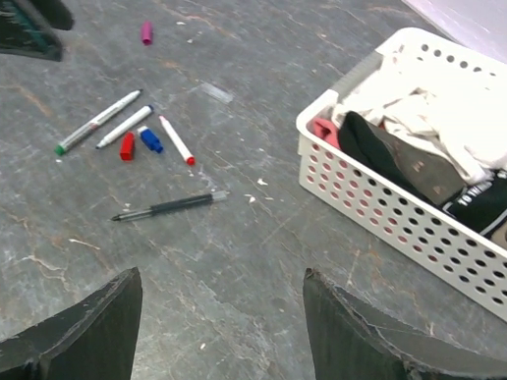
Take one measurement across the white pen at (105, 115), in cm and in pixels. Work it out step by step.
Physical span ≈ 13.2 cm
Endpoints: (55, 153), (140, 89)
Span in pixels = √((140 - 55)² + (153 - 89)²) = 106 px
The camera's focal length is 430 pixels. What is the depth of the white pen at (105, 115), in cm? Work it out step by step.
Depth = focal length · physical span / span in pixels = 430 · 13.2 / 106 = 53.5 cm
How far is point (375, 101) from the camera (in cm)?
39.0
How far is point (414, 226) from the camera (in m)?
0.355
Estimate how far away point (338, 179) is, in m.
0.384
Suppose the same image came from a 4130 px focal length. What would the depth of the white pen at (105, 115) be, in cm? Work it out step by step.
Depth = focal length · physical span / span in pixels = 4130 · 13.2 / 106 = 514.3 cm
